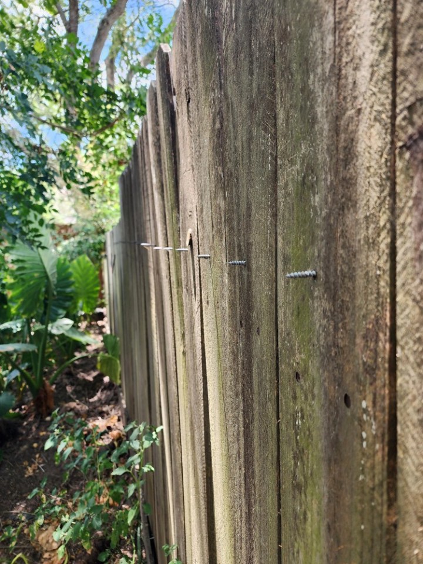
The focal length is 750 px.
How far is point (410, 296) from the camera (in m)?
1.838
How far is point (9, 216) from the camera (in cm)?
351.8
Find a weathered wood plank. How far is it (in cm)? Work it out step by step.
Position in the image: (165, 324)
Edges: (154, 84), (183, 557)
Size in pixels = sqrt((183 - 154)**2 + (557 - 84)**2) = 474 px
True size ~ 162.6 cm
Depth = focal length * true size / size in pixels = 750 * 162.6 / 474 = 257.3 cm
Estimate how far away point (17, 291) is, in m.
4.700
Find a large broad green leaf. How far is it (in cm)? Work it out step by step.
Position in the image: (33, 275)
Edges: (23, 316), (44, 228)
Size in pixels = sqrt((44 - 23)**2 + (316 - 228)**2) = 90 px
True size ~ 56.7 cm
Depth = focal length * true size / size in pixels = 750 * 56.7 / 90 = 472.5 cm
